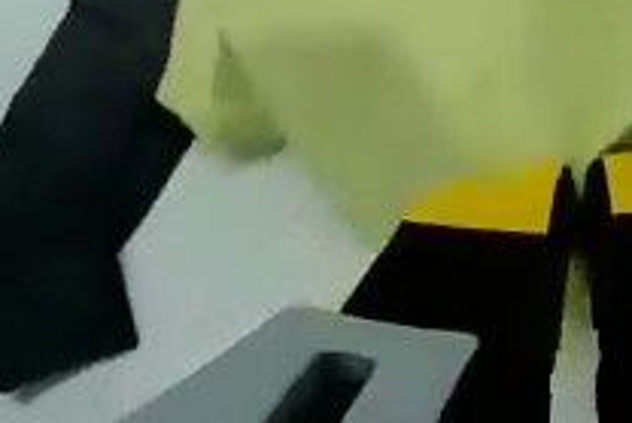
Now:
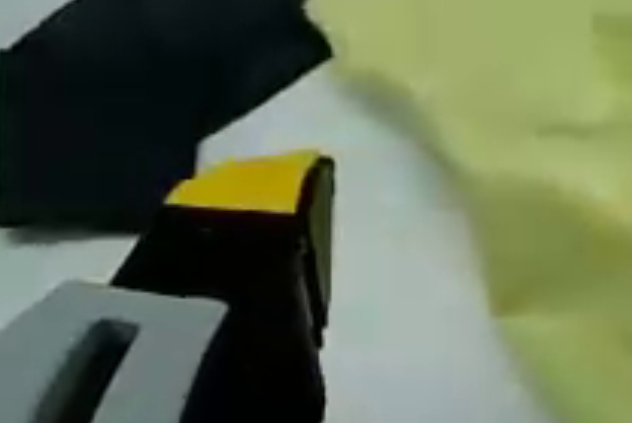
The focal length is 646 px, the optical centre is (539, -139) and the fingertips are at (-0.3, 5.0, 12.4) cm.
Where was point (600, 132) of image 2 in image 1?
[457, 110]
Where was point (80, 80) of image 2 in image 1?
[15, 232]
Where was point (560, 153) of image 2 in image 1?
[425, 146]
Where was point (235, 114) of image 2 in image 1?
[139, 216]
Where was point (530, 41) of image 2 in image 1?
[370, 46]
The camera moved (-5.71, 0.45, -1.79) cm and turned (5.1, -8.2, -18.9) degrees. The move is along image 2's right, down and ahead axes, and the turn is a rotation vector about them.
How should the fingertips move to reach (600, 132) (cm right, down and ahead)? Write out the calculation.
Same point in image 1: (457, 110)
Lens distortion: too large to triangulate
Depth ≈ 23.7 cm
Right of the camera ≈ 2.4 cm
Down from the camera ≈ 10.6 cm
From the fingertips = (right, down, depth) - fingertips = (2.4, 10.6, 23.7) - (-0.3, 5.0, 12.4) = (2.7, 5.6, 11.3) cm
Would closing now pinch that exact spot? no
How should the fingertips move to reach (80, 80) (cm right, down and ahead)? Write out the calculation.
Same point in image 1: (15, 232)
Lens distortion: too large to triangulate
Depth ≈ 24.6 cm
Right of the camera ≈ -22.7 cm
Down from the camera ≈ 10.8 cm
From the fingertips = (right, down, depth) - fingertips = (-22.7, 10.8, 24.6) - (-0.3, 5.0, 12.4) = (-22.4, 5.8, 12.2) cm
Would closing now pinch that exact spot? no
